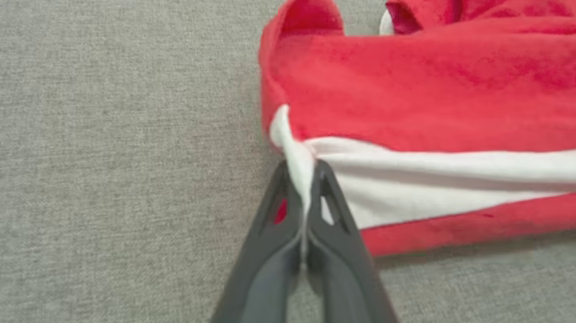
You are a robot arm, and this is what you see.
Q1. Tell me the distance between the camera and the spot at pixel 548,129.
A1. The spot at pixel 548,129 sits about 0.144 meters away.

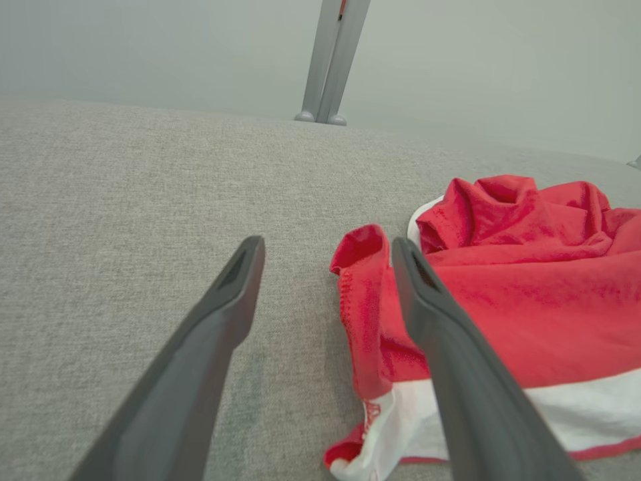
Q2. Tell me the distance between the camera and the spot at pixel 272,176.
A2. The spot at pixel 272,176 sits about 0.242 meters away.

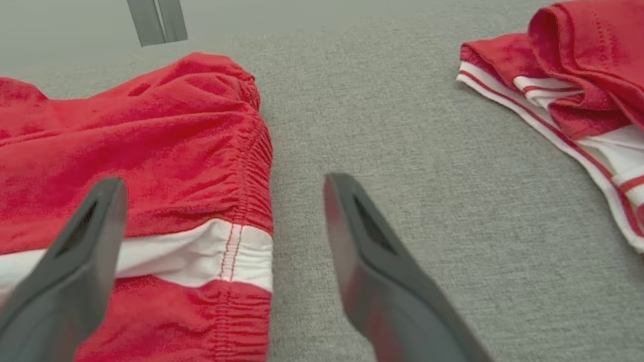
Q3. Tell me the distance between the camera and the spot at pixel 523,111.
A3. The spot at pixel 523,111 sits about 0.286 meters away.

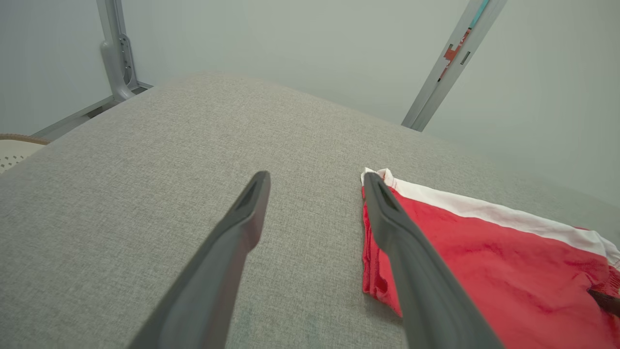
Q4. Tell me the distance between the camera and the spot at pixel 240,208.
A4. The spot at pixel 240,208 sits about 0.083 meters away.

